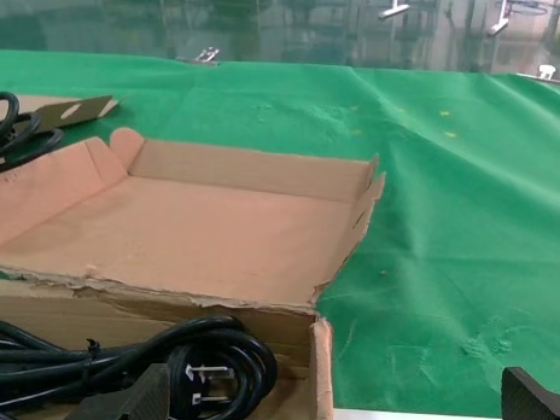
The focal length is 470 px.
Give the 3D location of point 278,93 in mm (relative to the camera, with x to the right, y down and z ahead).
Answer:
(-2, -155, 624)

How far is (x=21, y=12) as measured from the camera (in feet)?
12.878

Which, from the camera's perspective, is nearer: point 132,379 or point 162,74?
point 132,379

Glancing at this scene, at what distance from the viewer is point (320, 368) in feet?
0.761

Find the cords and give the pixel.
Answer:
(115,357)

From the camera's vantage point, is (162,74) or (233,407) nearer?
(233,407)

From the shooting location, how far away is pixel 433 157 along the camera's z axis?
0.471 meters

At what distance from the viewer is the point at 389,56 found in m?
2.934

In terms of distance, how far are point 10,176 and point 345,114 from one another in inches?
13.99

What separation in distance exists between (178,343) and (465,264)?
21.4cm

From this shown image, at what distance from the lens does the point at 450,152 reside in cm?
47.6

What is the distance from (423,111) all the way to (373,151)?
12.2 centimetres

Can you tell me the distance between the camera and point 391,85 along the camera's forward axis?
2.086ft

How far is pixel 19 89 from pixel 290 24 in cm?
312.5

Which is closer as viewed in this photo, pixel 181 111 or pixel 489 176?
pixel 489 176

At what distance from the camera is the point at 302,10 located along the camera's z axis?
3797mm

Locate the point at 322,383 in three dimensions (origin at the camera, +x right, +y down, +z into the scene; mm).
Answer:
(21, 82, 227)

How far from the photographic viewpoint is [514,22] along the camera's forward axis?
11.124ft
